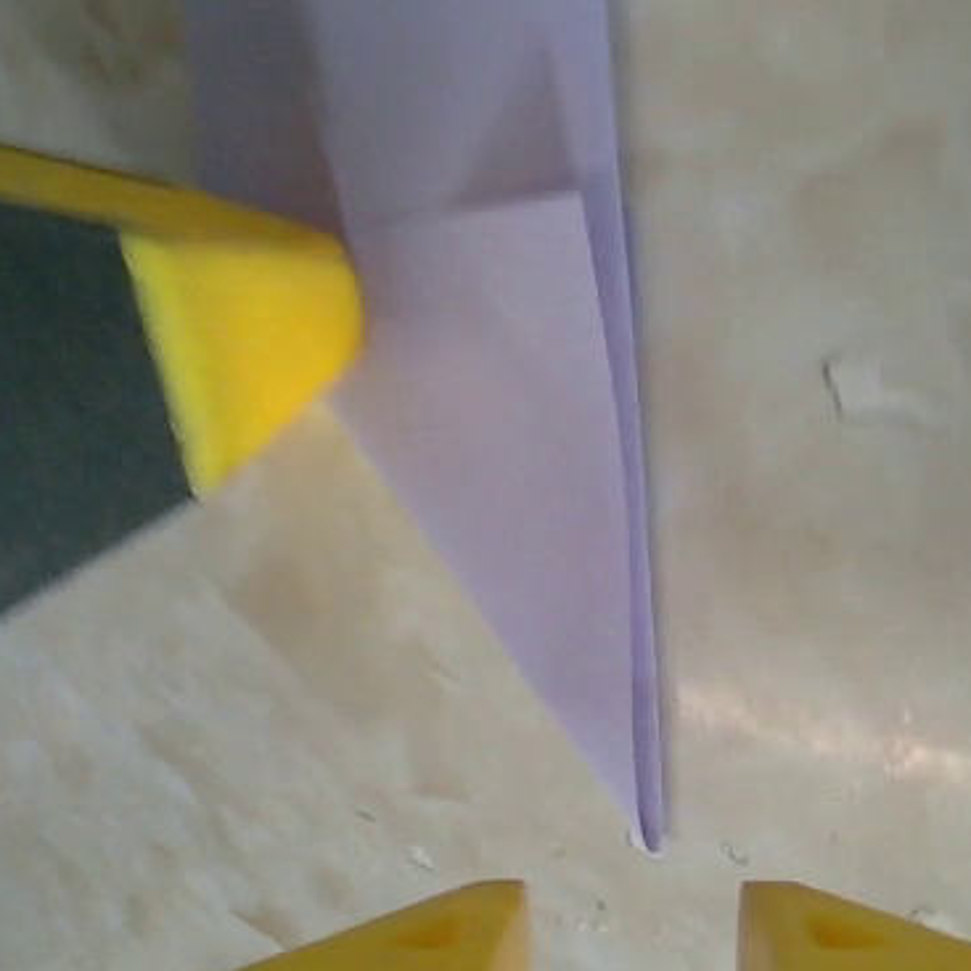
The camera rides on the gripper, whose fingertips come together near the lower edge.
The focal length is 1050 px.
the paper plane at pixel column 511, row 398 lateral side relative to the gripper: Left
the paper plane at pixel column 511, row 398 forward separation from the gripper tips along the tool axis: 8.6 cm
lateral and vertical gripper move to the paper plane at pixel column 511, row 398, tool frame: 1.8 cm left; 2.2 cm up
